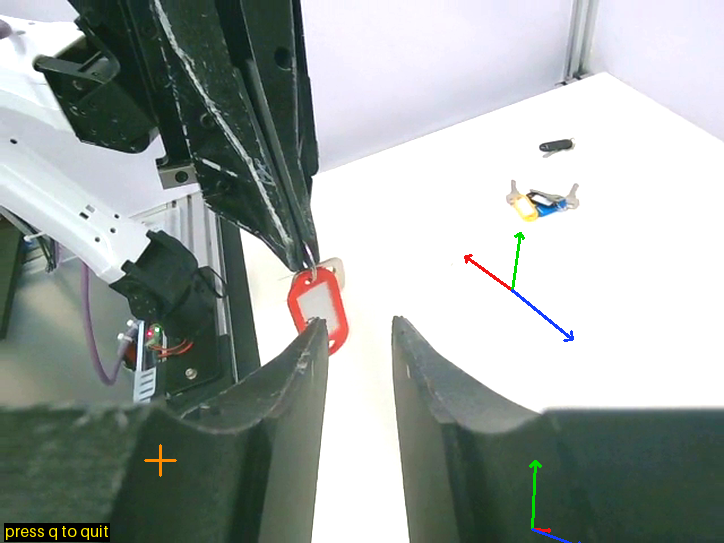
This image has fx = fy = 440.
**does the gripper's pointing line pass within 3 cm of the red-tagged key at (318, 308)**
Yes

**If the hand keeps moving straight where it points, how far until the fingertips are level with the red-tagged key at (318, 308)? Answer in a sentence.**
The axial distance from the jaws to the red-tagged key at (318, 308) is 1.4 cm.

